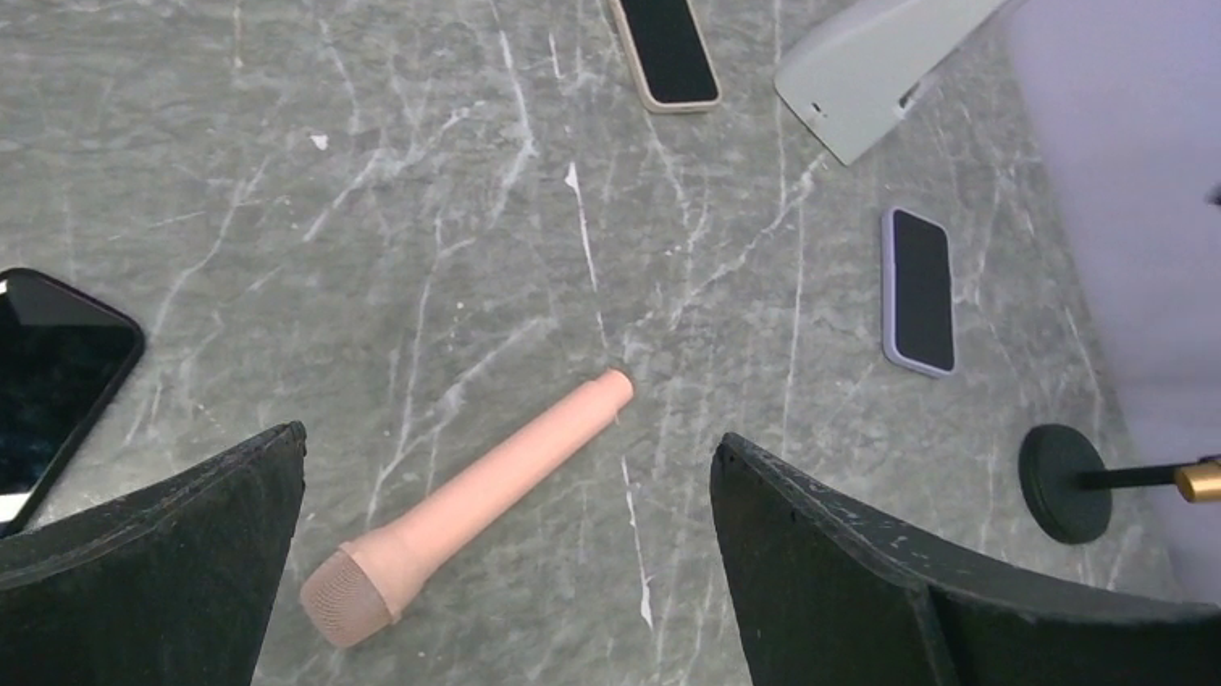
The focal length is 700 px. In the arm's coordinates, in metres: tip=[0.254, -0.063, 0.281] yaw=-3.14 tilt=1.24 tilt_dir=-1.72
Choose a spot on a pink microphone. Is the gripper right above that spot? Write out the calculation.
Pink microphone: at (362, 586)
Going straight down, the gripper lands at: (331, 532)
Error right in the image ≈ 0.012 m
Error up in the image ≈ -0.028 m
Image right, in the arm's axes = (cos(yaw), sin(yaw)) = (cos(-3.14), sin(-3.14)) = (-1.000, -0.002)
Image up, in the arm's axes = (-sin(yaw), cos(yaw)) = (0.002, -1.000)
Move = error right × image right + error up × image up = 0.012 × (-1.000, -0.002) + (-0.028) × (0.002, -1.000) = (-0.012, 0.028) m
Target = tip + move = (0.254, -0.063) + (-0.012, 0.028) = (0.242, -0.035) m
Distance to move = √((-0.012)² + 0.028²) = 0.030 m
Lined up (within 0.02 m)? 0.030 ≥ 0.02, so no
